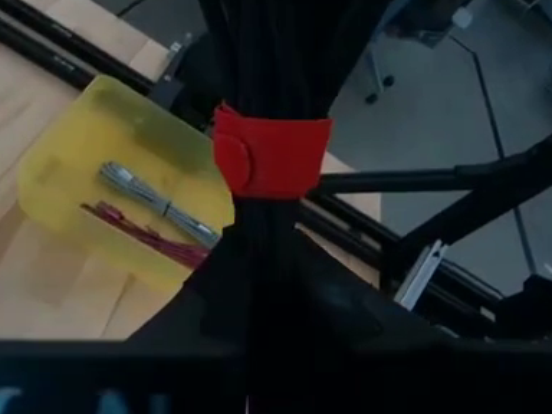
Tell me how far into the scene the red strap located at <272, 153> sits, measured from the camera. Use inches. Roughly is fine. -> 3 inches
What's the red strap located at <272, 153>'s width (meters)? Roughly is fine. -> 0.02 meters
